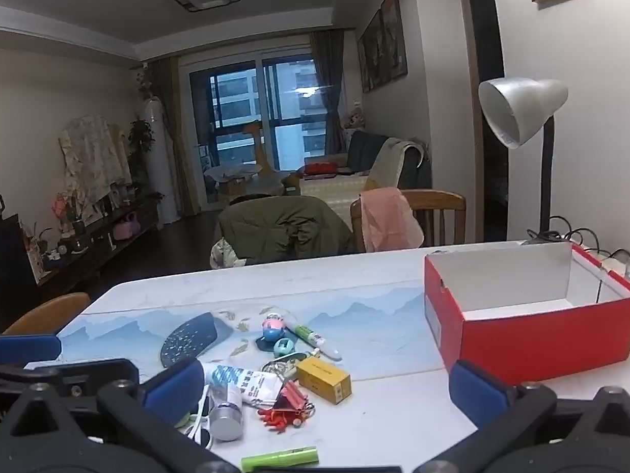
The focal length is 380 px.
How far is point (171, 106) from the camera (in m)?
4.503
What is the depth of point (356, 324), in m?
0.632
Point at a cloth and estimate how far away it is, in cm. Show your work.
Location: (388, 223)
Edge pixels: (361, 221), (413, 216)
Apparent size = sqrt((413 - 361)**2 + (221 - 216)**2) = 52 px
Physical size ~ 20.8 cm
Depth = focal length * physical size / apparent size = 380 * 20.8 / 52 = 152.0 cm
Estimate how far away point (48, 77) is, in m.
2.563
